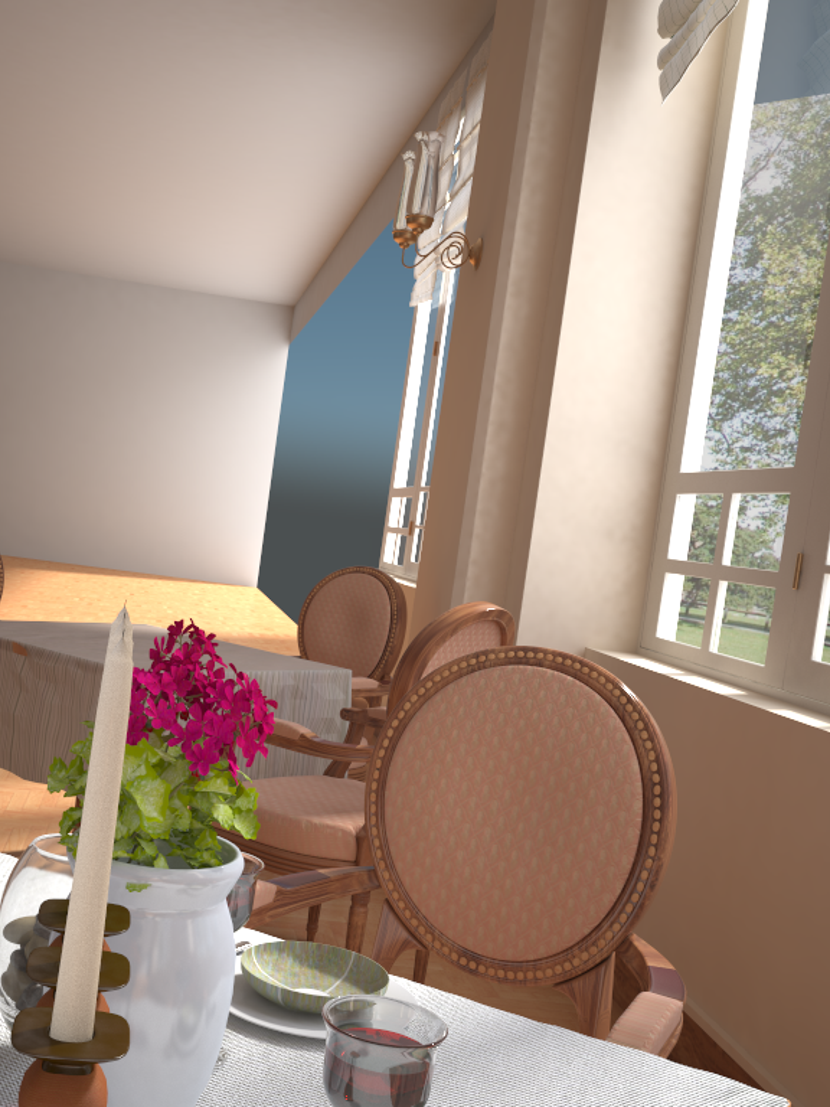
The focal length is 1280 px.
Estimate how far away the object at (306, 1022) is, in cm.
99.8
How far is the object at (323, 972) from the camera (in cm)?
99.8
